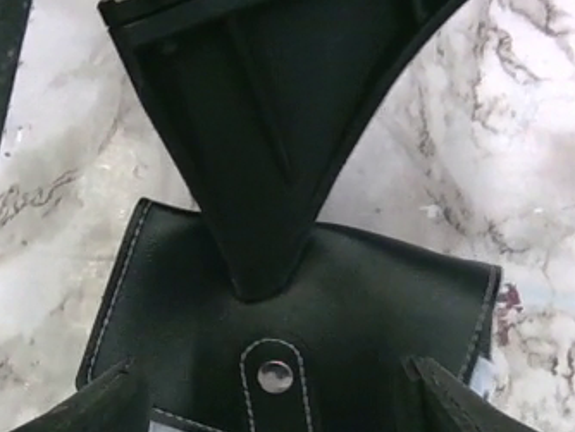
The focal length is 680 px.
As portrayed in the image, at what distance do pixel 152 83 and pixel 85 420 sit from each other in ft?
0.236

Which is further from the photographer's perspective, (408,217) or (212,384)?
(408,217)

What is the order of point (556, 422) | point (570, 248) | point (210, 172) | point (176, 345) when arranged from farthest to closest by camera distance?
point (570, 248) → point (556, 422) → point (176, 345) → point (210, 172)

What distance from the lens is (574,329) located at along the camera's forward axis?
0.262m

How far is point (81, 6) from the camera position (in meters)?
0.297

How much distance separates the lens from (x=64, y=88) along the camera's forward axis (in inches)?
11.21

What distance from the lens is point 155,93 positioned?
0.482 feet

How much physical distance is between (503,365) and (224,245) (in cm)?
13.8

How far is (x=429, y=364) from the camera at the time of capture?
0.139 metres

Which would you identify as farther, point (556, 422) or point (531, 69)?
point (531, 69)

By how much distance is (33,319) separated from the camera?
255mm

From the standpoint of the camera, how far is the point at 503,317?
0.263m

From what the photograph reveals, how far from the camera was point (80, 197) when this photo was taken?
270mm

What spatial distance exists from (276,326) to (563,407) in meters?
0.137

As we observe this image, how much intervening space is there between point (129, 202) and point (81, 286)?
38 mm

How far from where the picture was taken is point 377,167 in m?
0.280

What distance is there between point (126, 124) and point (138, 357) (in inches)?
4.87

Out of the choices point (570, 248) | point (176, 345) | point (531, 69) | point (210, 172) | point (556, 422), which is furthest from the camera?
point (531, 69)

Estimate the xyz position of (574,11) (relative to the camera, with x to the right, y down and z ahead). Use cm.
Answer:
(12.8, -9.1, 30.8)

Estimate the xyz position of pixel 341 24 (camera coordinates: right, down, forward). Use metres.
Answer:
(0.012, -0.041, 0.152)

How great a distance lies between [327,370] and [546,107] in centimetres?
17.3

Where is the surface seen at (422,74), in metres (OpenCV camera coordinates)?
(0.058, -0.060, 0.294)

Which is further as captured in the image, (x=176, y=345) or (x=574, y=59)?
(x=574, y=59)
